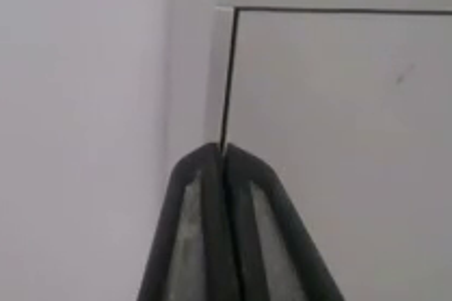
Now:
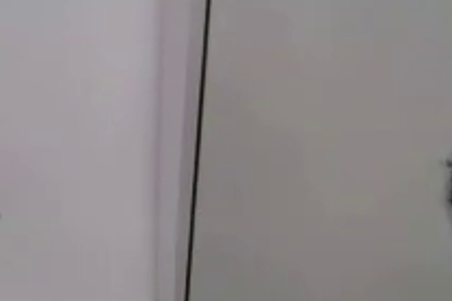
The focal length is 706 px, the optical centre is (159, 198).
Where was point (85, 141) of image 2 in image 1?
[86, 237]
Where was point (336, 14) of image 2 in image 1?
[353, 200]
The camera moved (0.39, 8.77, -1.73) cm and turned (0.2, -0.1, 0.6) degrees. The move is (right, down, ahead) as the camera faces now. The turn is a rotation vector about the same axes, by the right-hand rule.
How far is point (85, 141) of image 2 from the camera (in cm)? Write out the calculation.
In image 1: (86, 237)
Lens distortion: small
Without the rotation = (86, 237) rotated by (-0.2, 0.1, -0.6) degrees = (88, 240)
Shift in y = 240 − 141 = 99 px
Pixels from centre = 240 − 198 = 42 px
Depth = (focal length × move down − pixels from centre × move ahead) / shift = (706 × 8.77 − 42 × (-1.73)) / 99 = (6191.62 − (-72.66)) / 99 = 6264.28 / 99 = 63.3 cm
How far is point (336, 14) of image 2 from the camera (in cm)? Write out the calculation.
In image 1: (353, 200)
Lens distortion: small
Without the rotation = (353, 200) rotated by (-0.2, 0.1, -0.6) degrees = (354, 200)
Shift in y = 200 − 14 = 186 px
Pixels from centre = 200 − 198 = 2 px
Depth = (focal length × move down − pixels from centre × move ahead) / shift = (706 × 8.77 − 2 × (-1.73)) / 186 = (6191.62 − (-3.46)) / 186 = 6195.08 / 186 = 33.3 cm
